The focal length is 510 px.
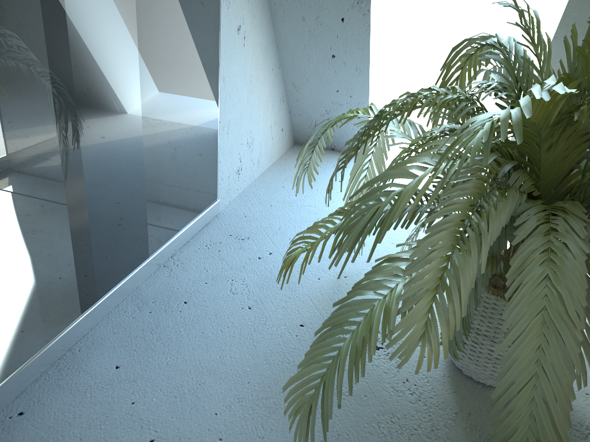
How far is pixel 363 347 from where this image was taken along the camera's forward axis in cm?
84

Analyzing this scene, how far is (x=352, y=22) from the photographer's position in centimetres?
204

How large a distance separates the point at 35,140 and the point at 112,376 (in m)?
0.57

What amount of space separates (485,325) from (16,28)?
114 cm

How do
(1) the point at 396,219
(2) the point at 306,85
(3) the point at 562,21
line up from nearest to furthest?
(1) the point at 396,219 < (3) the point at 562,21 < (2) the point at 306,85

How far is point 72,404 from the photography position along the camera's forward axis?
3.67 feet

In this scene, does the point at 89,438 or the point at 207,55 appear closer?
the point at 89,438

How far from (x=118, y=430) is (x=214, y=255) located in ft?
2.42

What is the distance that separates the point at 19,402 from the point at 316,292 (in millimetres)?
834

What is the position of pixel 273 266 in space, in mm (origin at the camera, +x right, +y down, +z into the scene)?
(-72, 152, 1697)

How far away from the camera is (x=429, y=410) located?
1.19 m

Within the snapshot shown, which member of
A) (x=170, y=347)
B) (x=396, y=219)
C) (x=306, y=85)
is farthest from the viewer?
(x=306, y=85)

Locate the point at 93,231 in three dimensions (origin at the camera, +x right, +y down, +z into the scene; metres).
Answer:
(-0.50, 0.03, 1.27)

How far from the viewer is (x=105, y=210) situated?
1302mm

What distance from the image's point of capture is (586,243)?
90cm

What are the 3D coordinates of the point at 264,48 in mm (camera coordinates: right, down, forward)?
(-127, -724, 2137)

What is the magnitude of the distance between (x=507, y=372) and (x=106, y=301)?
1018 millimetres

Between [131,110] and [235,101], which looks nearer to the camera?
[131,110]

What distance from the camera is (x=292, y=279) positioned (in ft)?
5.37

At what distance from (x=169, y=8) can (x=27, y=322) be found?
88 centimetres

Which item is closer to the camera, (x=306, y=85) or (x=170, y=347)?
(x=170, y=347)

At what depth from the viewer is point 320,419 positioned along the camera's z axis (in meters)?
1.14

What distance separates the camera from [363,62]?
2.20 m
